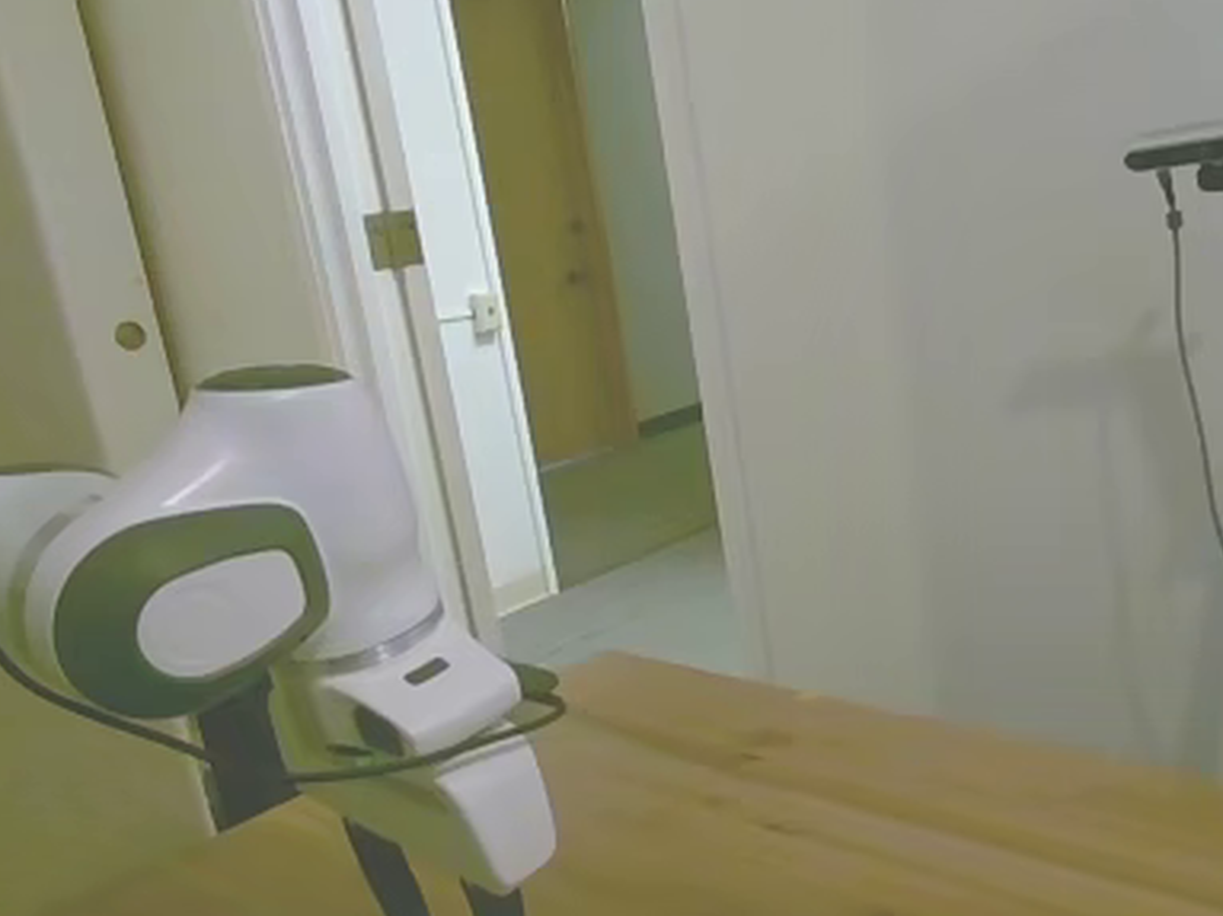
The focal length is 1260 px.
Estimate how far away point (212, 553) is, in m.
0.517
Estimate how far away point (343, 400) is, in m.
0.579
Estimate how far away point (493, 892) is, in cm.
64.6
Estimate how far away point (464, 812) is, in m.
0.587
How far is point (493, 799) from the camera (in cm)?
59.4
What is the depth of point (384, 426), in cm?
59.9
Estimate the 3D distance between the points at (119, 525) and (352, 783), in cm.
21.3
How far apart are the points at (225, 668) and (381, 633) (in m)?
0.084
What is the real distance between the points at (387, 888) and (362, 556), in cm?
23.5
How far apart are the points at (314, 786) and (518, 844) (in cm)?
17.1
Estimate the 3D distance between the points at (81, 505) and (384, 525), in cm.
12.5
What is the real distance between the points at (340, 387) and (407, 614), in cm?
11.3
